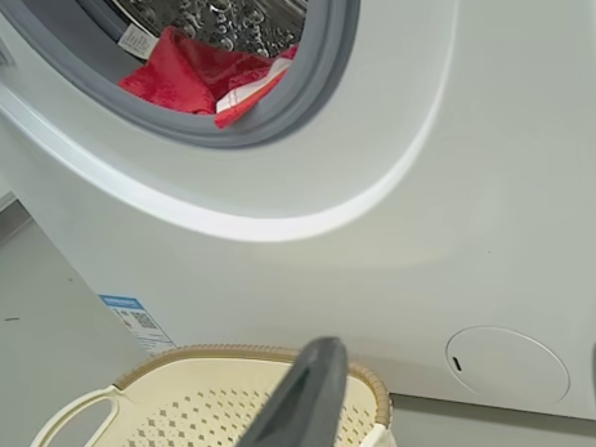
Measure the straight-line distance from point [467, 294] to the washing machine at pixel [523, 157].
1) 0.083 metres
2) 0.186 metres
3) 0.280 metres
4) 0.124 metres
4)
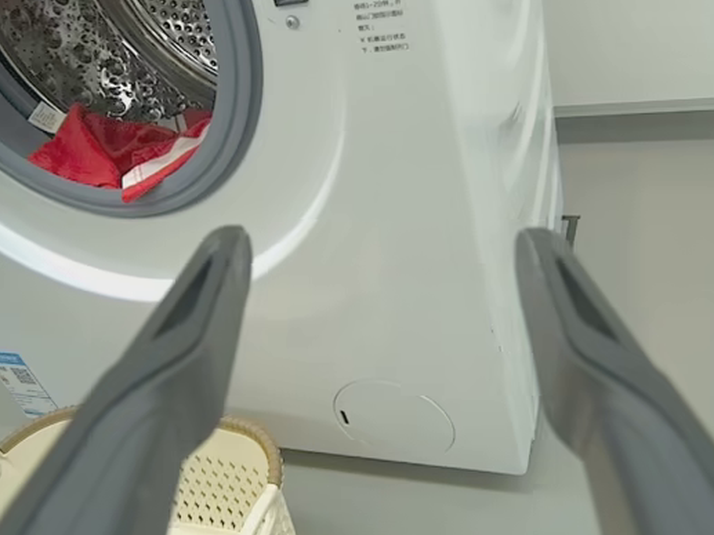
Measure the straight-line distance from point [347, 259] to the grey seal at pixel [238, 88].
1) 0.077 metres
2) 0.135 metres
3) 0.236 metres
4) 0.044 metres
2)
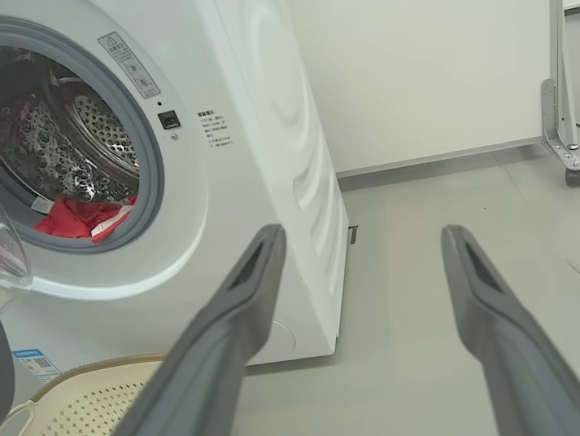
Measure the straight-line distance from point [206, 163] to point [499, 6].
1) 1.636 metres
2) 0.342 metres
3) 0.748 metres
3)
